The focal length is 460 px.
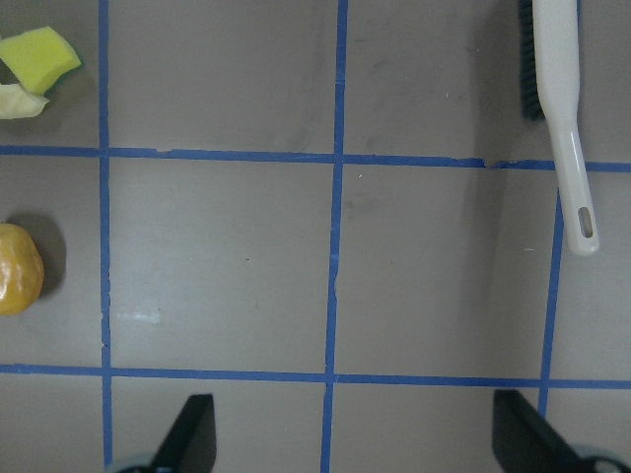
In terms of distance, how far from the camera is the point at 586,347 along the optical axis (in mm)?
502

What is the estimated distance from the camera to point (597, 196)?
1.591ft

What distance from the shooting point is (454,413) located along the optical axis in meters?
0.509

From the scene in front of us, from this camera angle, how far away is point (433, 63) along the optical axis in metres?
0.469

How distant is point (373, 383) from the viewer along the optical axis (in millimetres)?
505

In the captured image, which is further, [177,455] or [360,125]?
[360,125]

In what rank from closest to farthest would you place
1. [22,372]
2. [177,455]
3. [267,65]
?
1. [177,455]
2. [267,65]
3. [22,372]

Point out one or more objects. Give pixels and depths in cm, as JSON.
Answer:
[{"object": "beige hand brush", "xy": [567, 109], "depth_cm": 41.9}]

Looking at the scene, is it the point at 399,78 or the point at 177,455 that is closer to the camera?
the point at 177,455

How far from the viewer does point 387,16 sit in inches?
18.26

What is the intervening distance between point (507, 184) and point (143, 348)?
0.431m

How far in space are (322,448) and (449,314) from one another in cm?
20.7

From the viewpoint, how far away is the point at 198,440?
12.5cm

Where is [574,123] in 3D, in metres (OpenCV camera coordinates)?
(0.234, -0.102, 0.420)

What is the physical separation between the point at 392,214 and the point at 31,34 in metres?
0.400

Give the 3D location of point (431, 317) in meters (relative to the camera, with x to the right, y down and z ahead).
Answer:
(0.120, 0.092, 0.497)

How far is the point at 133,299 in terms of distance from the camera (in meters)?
0.493

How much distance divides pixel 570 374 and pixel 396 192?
28.2cm
